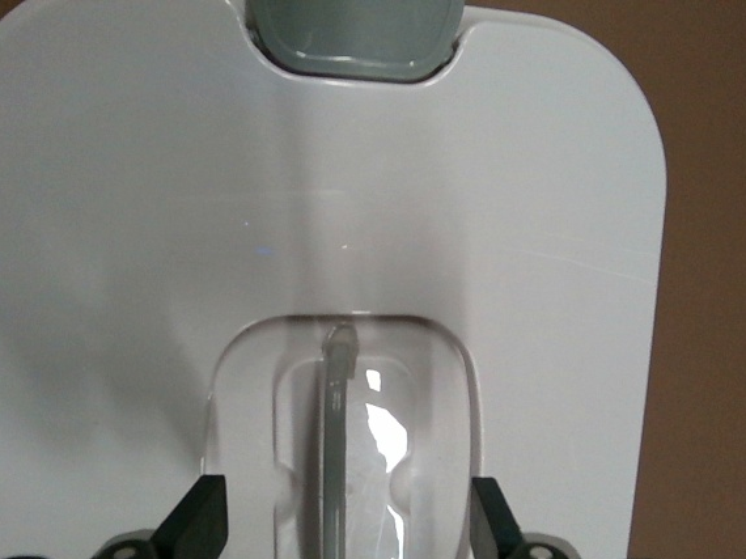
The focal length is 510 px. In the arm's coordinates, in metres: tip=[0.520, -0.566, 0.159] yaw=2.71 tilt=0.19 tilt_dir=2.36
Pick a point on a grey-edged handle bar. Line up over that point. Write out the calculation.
Grey-edged handle bar: pixel (338, 420)
Spot straight below the gripper: (344, 495)
Offset right in the picture ≈ -0.002 m
Offset up in the picture ≈ 0.028 m
Picture right, in the arm's axes = (cos(yaw), sin(yaw)) = (cos(2.71), sin(2.71)) = (-0.908, 0.418)
Picture up, in the arm's axes = (-sin(yaw), cos(yaw)) = (-0.418, -0.908)
Move = offset right × picture right + offset up × picture up = -0.002 × (-0.908, 0.418) + 0.028 × (-0.418, -0.908) = (-0.010, -0.026) m
Target = tip + move = (0.520, -0.566) + (-0.010, -0.026) = (0.510, -0.592) m
Length of the move = √((-0.010)² + (-0.026)²) = 0.028 m
Already lined up (within 0.02 m)? 0.028 ≥ 0.02, so no
